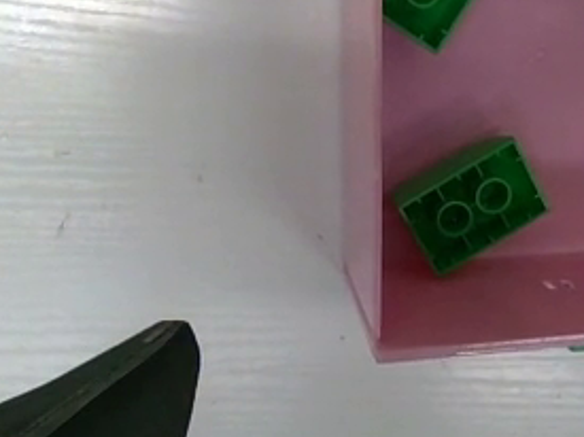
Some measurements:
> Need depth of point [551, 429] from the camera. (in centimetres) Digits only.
34.6
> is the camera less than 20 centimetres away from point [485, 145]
No
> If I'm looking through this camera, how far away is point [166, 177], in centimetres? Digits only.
30.4
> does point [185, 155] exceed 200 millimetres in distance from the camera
Yes
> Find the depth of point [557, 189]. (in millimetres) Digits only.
314
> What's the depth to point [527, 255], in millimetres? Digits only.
320
